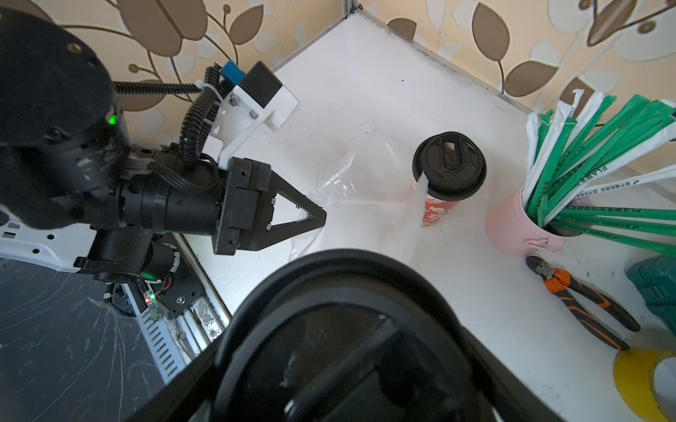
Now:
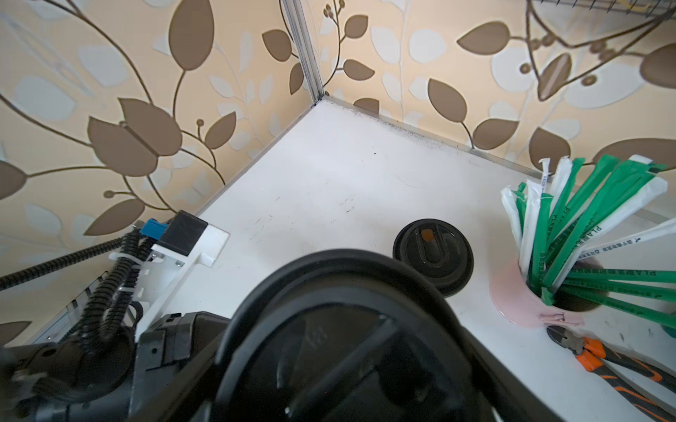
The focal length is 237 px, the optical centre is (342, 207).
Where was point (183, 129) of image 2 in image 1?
[209, 12]
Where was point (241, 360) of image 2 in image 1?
on the gripper
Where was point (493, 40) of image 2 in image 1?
out of view
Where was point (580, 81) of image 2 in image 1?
[637, 27]
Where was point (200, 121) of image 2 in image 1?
[226, 7]
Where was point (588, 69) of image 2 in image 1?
[650, 14]
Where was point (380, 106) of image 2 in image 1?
[416, 30]
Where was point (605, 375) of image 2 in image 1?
[564, 297]
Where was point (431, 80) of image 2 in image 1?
[480, 5]
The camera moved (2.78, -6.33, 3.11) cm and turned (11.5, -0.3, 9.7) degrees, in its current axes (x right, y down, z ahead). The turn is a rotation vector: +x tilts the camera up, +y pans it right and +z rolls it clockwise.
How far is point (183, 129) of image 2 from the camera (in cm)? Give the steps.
Match in image 1: (209, 12)
Lens distortion: small, but non-square pixels can throw off triangulation
Depth by eye ~ 55.9 cm
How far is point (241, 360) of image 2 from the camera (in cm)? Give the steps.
Match in image 1: it moves with the camera, so can't triangulate
Depth by eye ~ 6.4 cm
